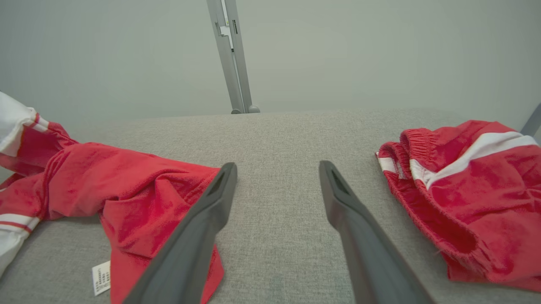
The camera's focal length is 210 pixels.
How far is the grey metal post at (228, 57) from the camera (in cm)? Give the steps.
Physical span ≈ 7.4 cm
Edge pixels: (220, 59), (243, 54)
Span in pixels = sqrt((243 - 220)^2 + (59 - 54)^2) = 24 px
Depth = focal length * physical span / span in pixels = 210 * 7.4 / 24 = 64.8 cm
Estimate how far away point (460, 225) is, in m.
0.133
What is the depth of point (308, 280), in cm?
15.8
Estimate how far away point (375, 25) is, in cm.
54.5
